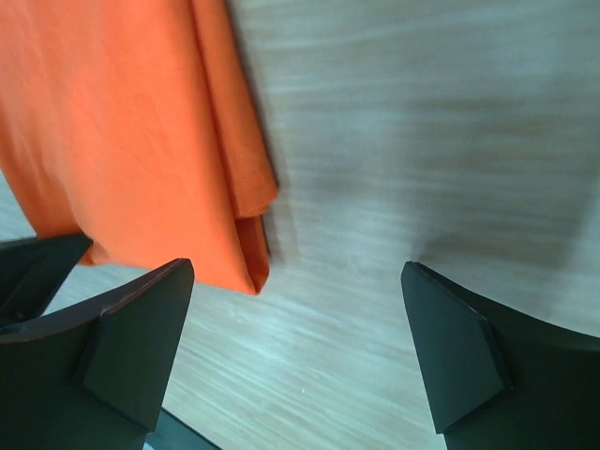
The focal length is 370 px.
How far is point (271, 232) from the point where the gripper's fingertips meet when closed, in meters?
0.051

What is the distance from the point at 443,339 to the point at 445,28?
96 millimetres

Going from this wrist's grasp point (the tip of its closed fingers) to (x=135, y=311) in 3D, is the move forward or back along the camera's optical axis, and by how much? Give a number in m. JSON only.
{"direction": "back", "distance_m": 0.049}

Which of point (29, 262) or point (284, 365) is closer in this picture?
point (284, 365)

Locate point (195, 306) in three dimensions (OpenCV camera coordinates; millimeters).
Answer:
(-80, 61, 276)

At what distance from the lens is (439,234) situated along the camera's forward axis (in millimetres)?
142

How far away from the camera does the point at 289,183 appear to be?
17.6 centimetres

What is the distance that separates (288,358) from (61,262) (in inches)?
7.54

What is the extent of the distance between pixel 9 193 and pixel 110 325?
0.452 meters

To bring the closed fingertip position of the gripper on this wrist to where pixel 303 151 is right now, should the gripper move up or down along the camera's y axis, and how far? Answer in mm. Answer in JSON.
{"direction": "up", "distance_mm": 51}

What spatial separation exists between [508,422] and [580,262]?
0.232 feet

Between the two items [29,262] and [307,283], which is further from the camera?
[29,262]

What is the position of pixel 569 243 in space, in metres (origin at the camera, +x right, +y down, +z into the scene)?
(0.087, 0.006, 0.118)

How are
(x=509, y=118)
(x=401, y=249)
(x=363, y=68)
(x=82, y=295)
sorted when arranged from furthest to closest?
(x=82, y=295) > (x=401, y=249) > (x=363, y=68) > (x=509, y=118)

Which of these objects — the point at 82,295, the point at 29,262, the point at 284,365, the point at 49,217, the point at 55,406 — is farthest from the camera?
the point at 82,295

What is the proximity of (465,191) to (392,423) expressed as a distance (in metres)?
0.141

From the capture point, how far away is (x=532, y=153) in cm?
11.4

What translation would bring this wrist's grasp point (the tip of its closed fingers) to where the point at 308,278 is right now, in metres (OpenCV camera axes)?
(0.007, 0.011, 0.045)

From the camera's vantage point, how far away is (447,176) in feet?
0.433

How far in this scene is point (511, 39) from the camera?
0.106 m

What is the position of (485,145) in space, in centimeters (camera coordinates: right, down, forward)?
(6.1, -2.6, 12.1)

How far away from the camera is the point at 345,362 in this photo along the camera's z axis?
20.4 centimetres

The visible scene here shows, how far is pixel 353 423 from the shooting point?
22.2 centimetres

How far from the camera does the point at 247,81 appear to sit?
0.166m

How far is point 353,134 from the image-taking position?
5.77 inches

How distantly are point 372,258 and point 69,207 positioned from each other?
0.802ft
